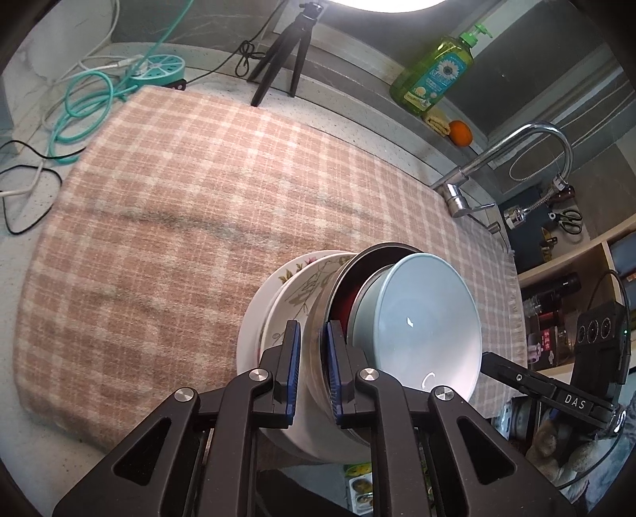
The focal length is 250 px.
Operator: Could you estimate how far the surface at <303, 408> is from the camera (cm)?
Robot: 14.6 centimetres.
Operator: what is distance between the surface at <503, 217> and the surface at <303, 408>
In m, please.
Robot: 0.831 metres.
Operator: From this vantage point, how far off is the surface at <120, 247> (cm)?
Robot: 17.1 centimetres.
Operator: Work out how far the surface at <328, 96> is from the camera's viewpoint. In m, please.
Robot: 0.411 metres.
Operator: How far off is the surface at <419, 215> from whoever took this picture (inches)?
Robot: 14.9 inches.
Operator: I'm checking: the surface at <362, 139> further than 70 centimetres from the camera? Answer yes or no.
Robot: No.
